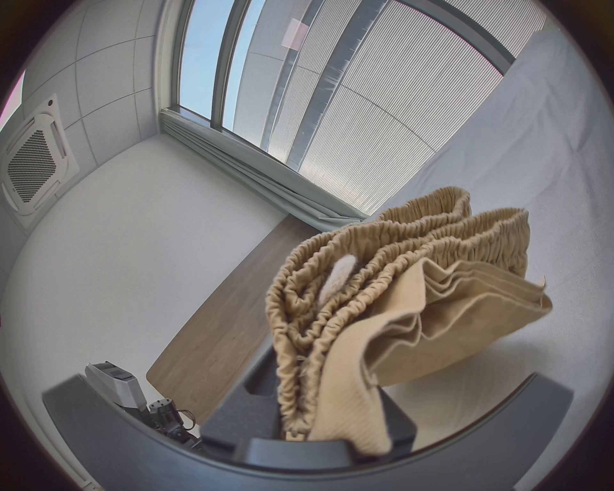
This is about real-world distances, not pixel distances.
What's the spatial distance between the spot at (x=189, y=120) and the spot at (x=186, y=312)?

Around 170.6 cm, point to point.

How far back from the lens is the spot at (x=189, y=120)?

The spot at (x=189, y=120) sits about 116.2 cm away.

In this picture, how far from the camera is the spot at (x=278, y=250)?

The camera is 114.1 cm from the spot at (x=278, y=250).

